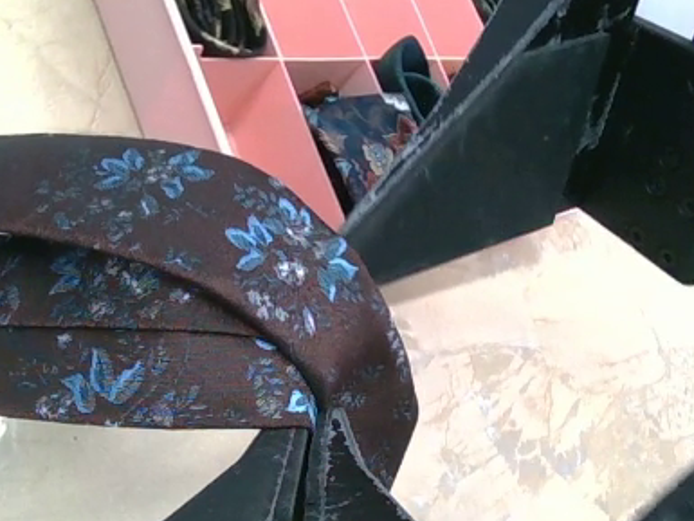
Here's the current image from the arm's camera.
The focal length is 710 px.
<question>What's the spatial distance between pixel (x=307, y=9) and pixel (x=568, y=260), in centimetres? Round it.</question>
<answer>28cm.</answer>
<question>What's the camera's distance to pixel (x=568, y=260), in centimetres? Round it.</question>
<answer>55cm.</answer>
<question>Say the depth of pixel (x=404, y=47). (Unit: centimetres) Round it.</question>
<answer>41cm.</answer>
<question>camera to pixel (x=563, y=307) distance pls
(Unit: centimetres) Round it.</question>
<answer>53cm.</answer>
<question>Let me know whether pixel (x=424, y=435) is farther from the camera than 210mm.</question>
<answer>Yes.</answer>
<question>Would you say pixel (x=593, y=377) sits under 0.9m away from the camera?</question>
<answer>Yes.</answer>
